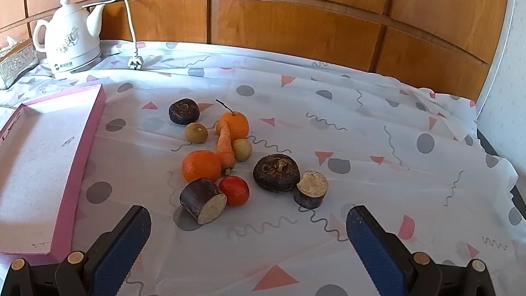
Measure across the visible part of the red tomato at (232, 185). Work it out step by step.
Physical span ≈ 2.9 cm
Edge pixels: (228, 176), (242, 204)
Apparent span = sqrt((242 - 228)^2 + (204 - 176)^2) = 31 px
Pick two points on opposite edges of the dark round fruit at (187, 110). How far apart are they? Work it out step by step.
Physical span ≈ 4.2 cm
Edge pixels: (169, 117), (198, 107)
Apparent span = sqrt((198 - 169)^2 + (117 - 107)^2) = 31 px
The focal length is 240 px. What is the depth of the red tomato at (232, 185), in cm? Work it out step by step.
Depth = focal length * physical span / apparent span = 240 * 2.9 / 31 = 22.5 cm
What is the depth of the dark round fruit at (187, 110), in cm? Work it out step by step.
Depth = focal length * physical span / apparent span = 240 * 4.2 / 31 = 32.5 cm
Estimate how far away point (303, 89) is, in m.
0.392
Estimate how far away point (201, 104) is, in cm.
35.7
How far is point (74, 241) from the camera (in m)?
0.159
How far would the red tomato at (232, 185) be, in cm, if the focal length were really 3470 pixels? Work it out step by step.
Depth = focal length * physical span / apparent span = 3470 * 2.9 / 31 = 324.6 cm
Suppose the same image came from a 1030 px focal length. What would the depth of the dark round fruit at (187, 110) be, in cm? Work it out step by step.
Depth = focal length * physical span / apparent span = 1030 * 4.2 / 31 = 139.5 cm
